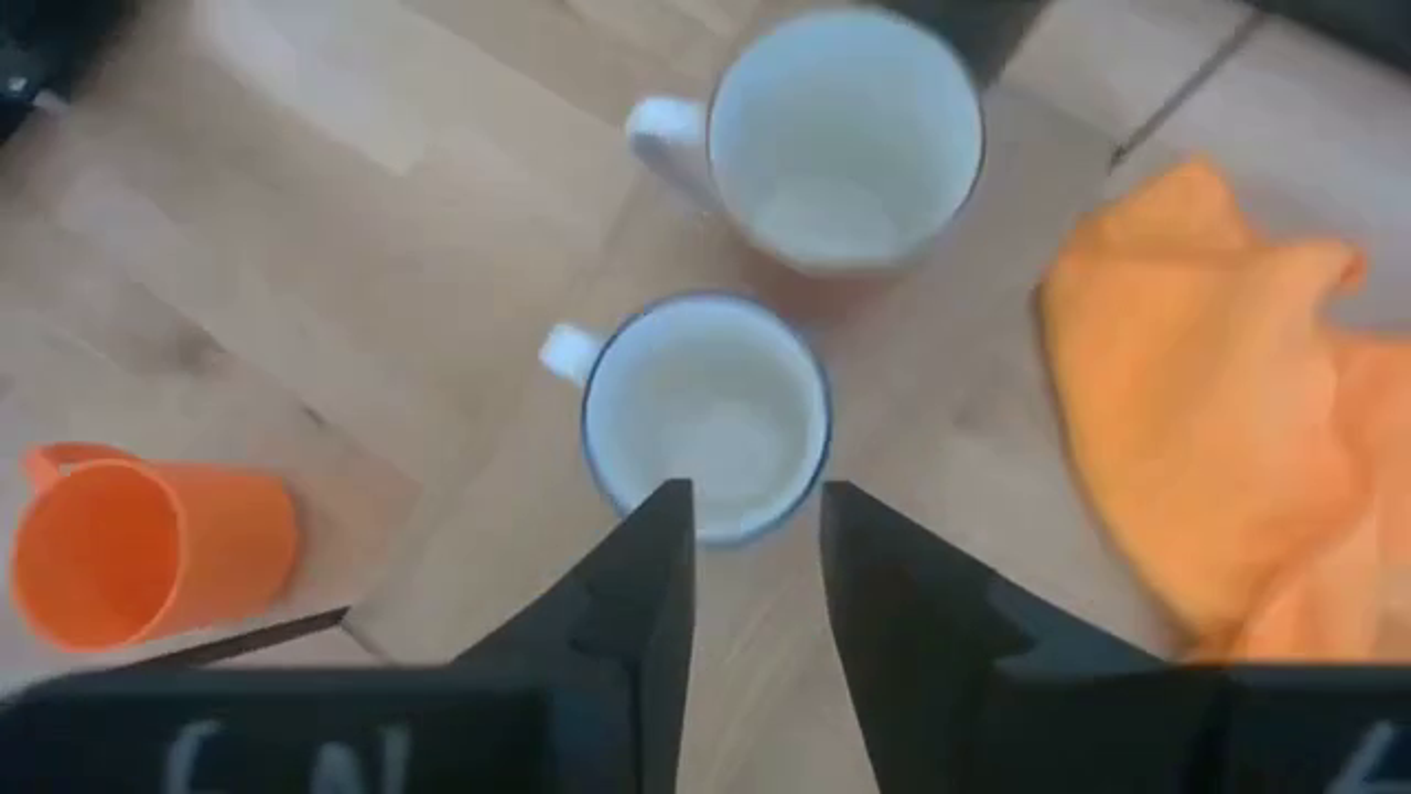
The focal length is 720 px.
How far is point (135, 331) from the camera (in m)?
0.441
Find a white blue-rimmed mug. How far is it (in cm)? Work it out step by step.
Pixel: (708, 406)
Edge pixels: (586, 462), (816, 359)
Apparent size = sqrt((816 - 586)**2 + (462 - 359)**2) = 252 px
Physical size ~ 8.4 cm
Depth = focal length * physical size / apparent size = 720 * 8.4 / 252 = 24.0 cm
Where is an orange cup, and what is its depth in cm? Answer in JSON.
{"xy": [155, 541], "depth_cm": 37.2}
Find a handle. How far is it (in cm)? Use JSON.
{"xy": [669, 120], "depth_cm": 26.8}
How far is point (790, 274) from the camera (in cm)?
36.1
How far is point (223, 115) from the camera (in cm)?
45.9
